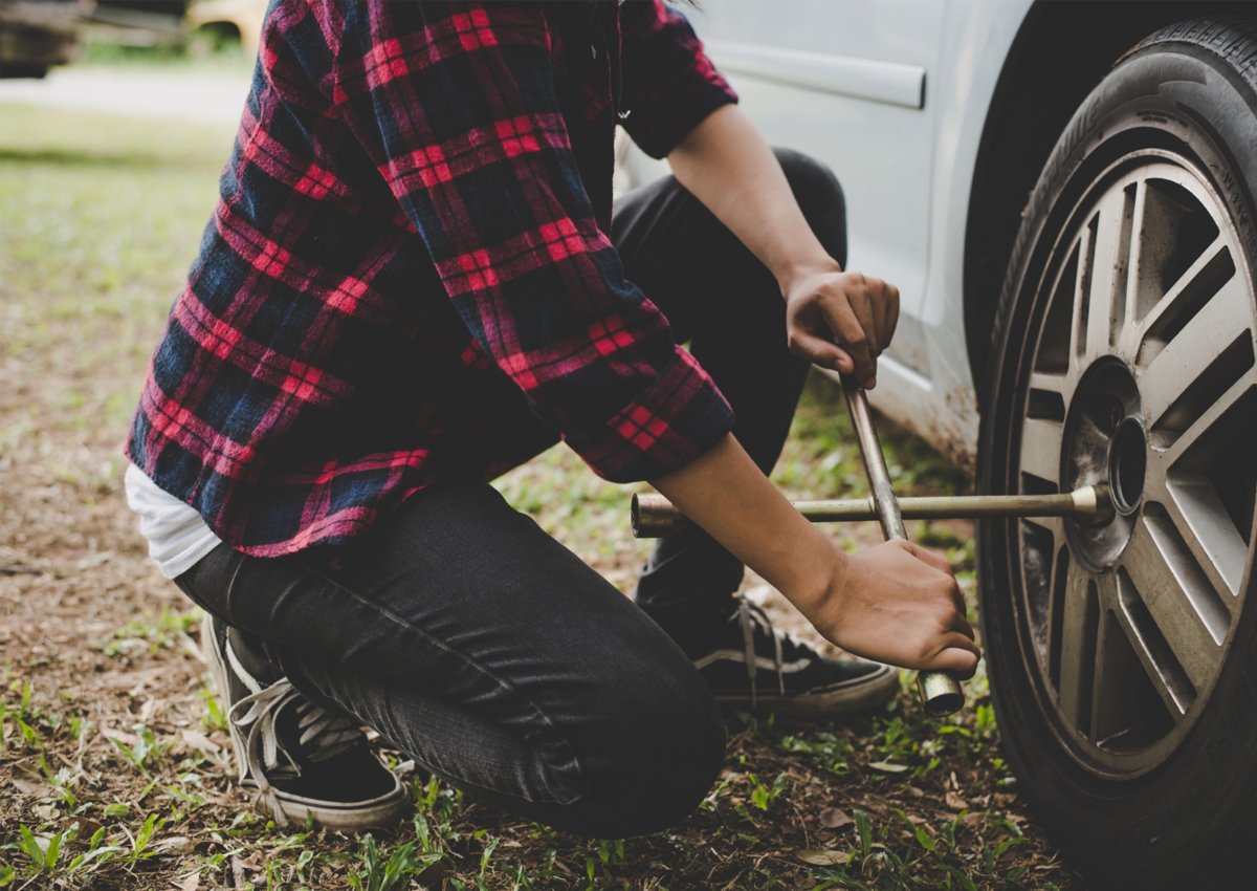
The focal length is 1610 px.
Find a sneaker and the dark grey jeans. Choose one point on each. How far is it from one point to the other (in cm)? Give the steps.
Sneaker: pixel (296, 745), depth ≈ 129.7 cm
Dark grey jeans: pixel (524, 601), depth ≈ 112.0 cm
Offset in the image plane ≈ 23.6 cm
Depth offset = 129.7 - 112.0 = 17.7 cm
Total distance = √(offset in the image plane² + depth offset²) = √(23.6² + 17.7²) = 29.5 cm
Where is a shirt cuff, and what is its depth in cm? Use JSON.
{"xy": [659, 427], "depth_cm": 103.1}
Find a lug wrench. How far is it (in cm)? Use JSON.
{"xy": [892, 519], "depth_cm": 113.0}
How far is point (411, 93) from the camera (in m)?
1.03
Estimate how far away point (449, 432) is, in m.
1.20
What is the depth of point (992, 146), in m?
1.40
